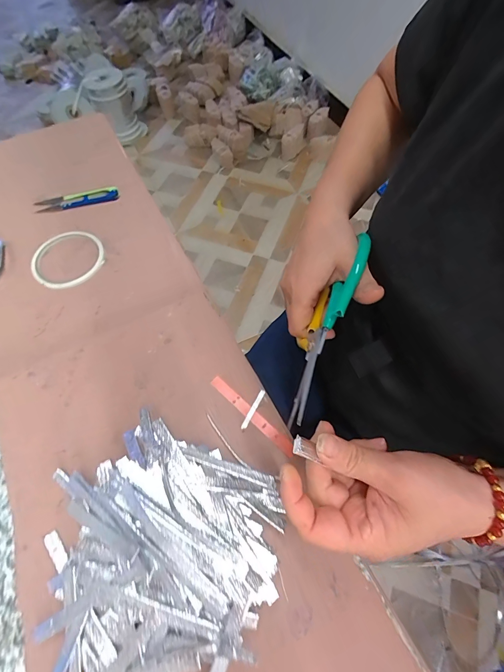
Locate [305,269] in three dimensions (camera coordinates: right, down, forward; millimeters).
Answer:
(49, -61, 289)

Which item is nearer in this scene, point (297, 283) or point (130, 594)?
point (130, 594)

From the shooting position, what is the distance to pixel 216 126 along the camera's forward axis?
1605 mm

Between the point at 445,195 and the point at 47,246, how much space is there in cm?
44.7

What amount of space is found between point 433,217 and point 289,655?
0.322 metres

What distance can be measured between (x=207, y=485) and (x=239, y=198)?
4.840 ft

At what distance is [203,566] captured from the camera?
0.197m

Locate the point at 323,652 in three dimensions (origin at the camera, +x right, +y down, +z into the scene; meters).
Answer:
(0.050, 0.222, 0.219)

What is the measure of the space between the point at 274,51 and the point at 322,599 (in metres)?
2.547

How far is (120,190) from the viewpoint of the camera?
1.515 feet

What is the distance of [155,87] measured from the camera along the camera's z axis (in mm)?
1815

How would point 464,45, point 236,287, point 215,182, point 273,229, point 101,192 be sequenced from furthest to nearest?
1. point 215,182
2. point 273,229
3. point 236,287
4. point 101,192
5. point 464,45

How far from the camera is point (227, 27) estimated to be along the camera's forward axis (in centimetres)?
192.2

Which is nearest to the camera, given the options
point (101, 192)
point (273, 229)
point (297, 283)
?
point (297, 283)

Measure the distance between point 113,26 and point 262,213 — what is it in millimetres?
1767

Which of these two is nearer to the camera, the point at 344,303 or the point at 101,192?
the point at 344,303

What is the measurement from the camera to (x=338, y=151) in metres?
0.329

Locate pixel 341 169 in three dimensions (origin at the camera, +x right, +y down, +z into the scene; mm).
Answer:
(89, -165, 312)

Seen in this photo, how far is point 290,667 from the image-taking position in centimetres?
21.5

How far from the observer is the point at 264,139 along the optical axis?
1626 mm

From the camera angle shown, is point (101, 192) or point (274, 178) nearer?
point (101, 192)

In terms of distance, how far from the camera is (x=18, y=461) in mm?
273

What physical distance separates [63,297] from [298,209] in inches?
49.49
